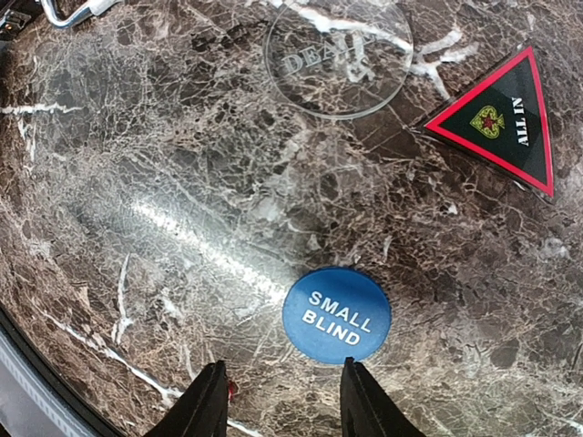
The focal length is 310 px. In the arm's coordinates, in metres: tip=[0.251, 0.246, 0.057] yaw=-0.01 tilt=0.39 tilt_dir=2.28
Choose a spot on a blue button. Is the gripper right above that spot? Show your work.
Blue button: pixel (337, 309)
Where the gripper would land: (309, 321)
Error right in the image ≈ 0.012 m
Error up in the image ≈ 0.006 m
Image right, in the arm's axes = (cos(yaw), sin(yaw)) = (cos(-0.01), sin(-0.01)) = (1.000, -0.010)
Image up, in the arm's axes = (-sin(yaw), cos(yaw)) = (0.010, 1.000)
Move = error right × image right + error up × image up = 0.012 × (1.000, -0.010) + 0.006 × (0.010, 1.000) = (0.012, 0.006) m
Goal = tip + move = (0.251, 0.246) + (0.012, 0.006) = (0.263, 0.252) m
Length of the move = √(0.012² + 0.006²) = 0.013 m
Lined up (within 0.02 m)? 0.013 < 0.02, so yes
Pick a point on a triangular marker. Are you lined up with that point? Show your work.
Triangular marker: pixel (498, 120)
Where the gripper would land: (309, 321)
Error right in the image ≈ 0.074 m
Error up in the image ≈ 0.087 m
Image right, in the arm's axes = (cos(yaw), sin(yaw)) = (cos(-0.01), sin(-0.01)) = (1.000, -0.010)
Image up, in the arm's axes = (-sin(yaw), cos(yaw)) = (0.010, 1.000)
Move = error right × image right + error up × image up = 0.074 × (1.000, -0.010) + 0.087 × (0.010, 1.000) = (0.075, 0.086) m
Goal = tip + move = (0.251, 0.246) + (0.075, 0.086) = (0.326, 0.332) m
Length of the move = √(0.075² + 0.086²) = 0.114 m
Lined up (within 0.02 m)? 0.114 ≥ 0.02, so no
